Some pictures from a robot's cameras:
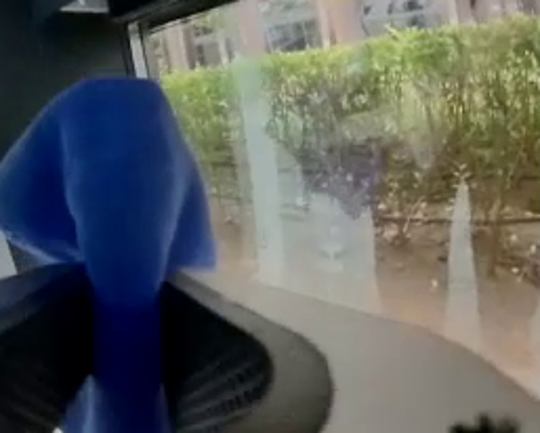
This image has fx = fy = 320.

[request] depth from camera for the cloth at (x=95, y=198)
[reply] 8.6 cm
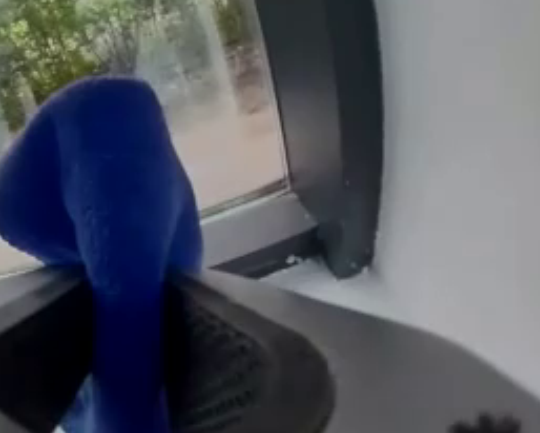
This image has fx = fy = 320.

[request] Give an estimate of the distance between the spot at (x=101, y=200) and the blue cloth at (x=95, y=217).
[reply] 0.6 cm
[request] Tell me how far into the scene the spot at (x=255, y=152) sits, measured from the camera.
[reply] 40.1 cm
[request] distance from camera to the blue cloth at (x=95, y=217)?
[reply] 8.7 cm
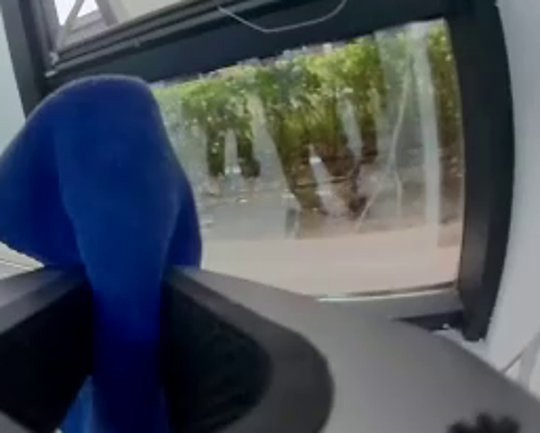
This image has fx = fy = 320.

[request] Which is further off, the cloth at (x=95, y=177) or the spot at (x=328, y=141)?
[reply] the spot at (x=328, y=141)
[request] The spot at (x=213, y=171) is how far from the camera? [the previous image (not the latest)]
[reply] 40.2 cm
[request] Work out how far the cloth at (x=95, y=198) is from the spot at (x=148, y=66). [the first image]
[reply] 14.9 cm
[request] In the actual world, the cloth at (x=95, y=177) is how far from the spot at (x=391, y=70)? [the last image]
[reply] 68.2 cm
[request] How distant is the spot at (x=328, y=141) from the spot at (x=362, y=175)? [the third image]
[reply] 10.9 cm
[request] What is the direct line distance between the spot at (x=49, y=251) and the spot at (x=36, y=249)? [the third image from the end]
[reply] 0.6 cm
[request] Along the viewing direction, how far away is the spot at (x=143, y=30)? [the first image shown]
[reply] 17.8 cm
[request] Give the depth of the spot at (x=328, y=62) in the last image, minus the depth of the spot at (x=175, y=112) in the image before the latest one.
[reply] 28.8 cm
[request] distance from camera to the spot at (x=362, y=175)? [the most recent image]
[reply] 76.1 cm
